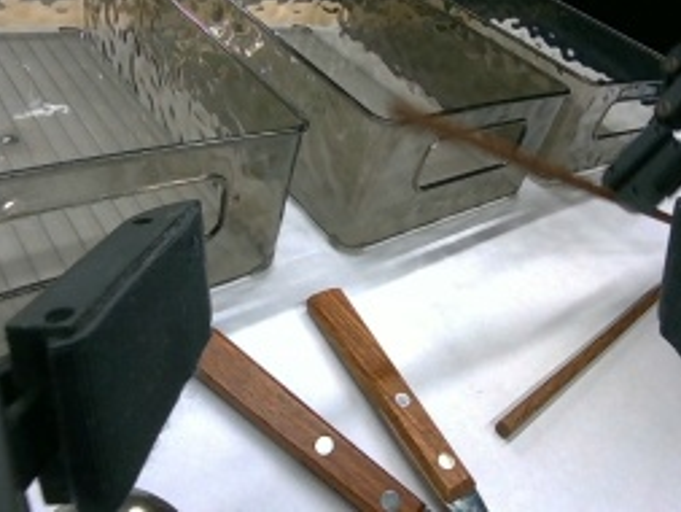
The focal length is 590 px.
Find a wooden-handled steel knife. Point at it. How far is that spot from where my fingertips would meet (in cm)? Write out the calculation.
Where the fingertips would meet: pixel (439, 227), depth ≈ 11.4 cm
Wooden-handled steel knife: pixel (230, 370), depth ≈ 20.7 cm
Ahead = object depth - fingertip depth = 20.7 - 11.4 = 9.3 cm
Right of the fingertips ≈ -6.6 cm
Down from the fingertips ≈ 5.7 cm
Straight-line distance = √(ahead² + right² + down²) = √(9.3² + (-6.6)² + 5.7²) = 12.7 cm
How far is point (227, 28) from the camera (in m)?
0.321
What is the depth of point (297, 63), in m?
0.278
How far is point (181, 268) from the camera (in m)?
0.087
